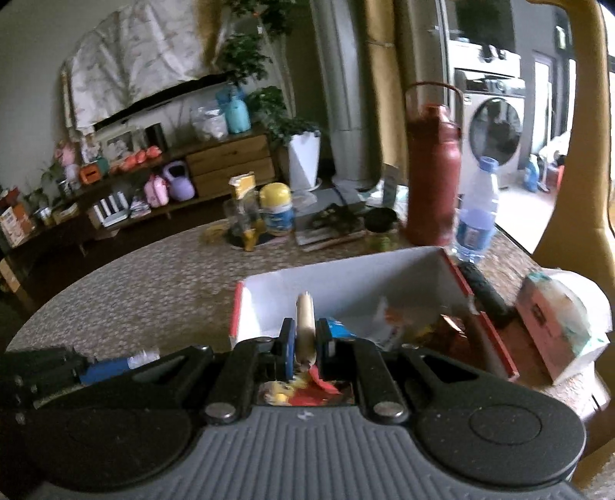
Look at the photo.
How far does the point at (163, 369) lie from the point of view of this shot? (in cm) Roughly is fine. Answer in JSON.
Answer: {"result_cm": 7}
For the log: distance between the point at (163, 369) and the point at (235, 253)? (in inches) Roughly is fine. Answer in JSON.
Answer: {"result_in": 21}
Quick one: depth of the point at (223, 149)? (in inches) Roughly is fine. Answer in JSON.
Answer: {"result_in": 61}
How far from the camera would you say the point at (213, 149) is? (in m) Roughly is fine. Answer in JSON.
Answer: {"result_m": 1.53}
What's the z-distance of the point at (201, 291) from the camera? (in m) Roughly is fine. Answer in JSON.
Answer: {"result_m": 0.53}
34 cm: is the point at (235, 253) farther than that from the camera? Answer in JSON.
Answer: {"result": true}
